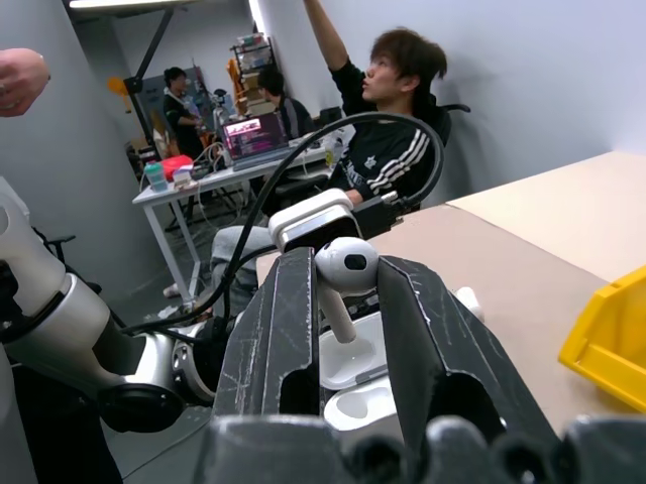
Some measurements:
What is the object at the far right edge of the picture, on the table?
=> A yellow plastic bin
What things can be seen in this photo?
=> Gripper, earbud, open white case, yellow bin, tables, laptop, robot arm, people
Depth of the surface at [369, 80] from the viewer? I need it in inches. Digits only.
=> 48
Is the open case at [358, 388] nearer than 30 inches to the camera or not? (Y/N)
=> Y
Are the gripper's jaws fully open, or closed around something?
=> Closed around something
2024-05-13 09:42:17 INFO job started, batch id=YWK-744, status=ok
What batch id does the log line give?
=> The batch id in the log line is YWK-744.
